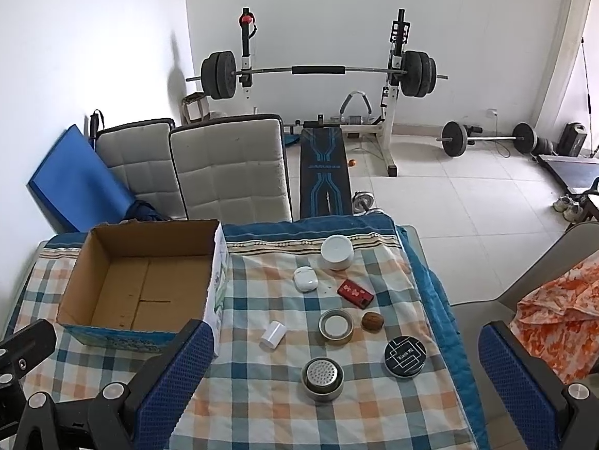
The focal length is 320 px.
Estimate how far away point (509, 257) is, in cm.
170.7
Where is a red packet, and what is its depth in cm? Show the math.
Pixel: (355, 293)
Opposite edges: (341, 285), (369, 304)
Size in the image = √((369 − 341)² + (304 − 285)²) = 34 px
Physical size ≈ 6.9 cm
Distance from the camera = focal length × physical size / size in the image = 320 × 6.9 / 34 = 64.9 cm
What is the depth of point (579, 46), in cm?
189.5
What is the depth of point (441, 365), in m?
0.520
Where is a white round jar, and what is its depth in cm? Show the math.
Pixel: (337, 252)
Opposite edges: (337, 235), (337, 270)
Size in the image = 270 − 235 = 35 px
Physical size ≈ 7.5 cm
Distance from the camera = focal length × physical size / size in the image = 320 × 7.5 / 35 = 68.6 cm
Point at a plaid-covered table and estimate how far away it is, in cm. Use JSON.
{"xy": [308, 448], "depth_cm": 41.5}
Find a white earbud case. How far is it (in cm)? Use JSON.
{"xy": [305, 278], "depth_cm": 63.7}
